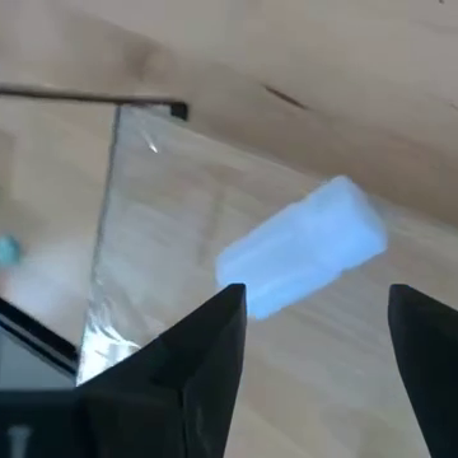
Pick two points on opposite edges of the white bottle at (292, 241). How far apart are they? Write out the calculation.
True size ~ 3.3 cm
Edge pixels: (276, 214), (321, 288)
Size in the image = sqrt((321 - 276)**2 + (288 - 214)**2) = 87 px
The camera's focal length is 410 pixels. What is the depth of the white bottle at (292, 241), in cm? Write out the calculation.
Distance = focal length * true size / size in the image = 410 * 3.3 / 87 = 15.6 cm
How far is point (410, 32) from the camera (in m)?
0.183
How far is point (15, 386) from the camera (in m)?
0.352
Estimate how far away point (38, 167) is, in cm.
28.7
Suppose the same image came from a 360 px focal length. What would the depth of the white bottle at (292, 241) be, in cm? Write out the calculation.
Distance = focal length * true size / size in the image = 360 * 3.3 / 87 = 13.7 cm
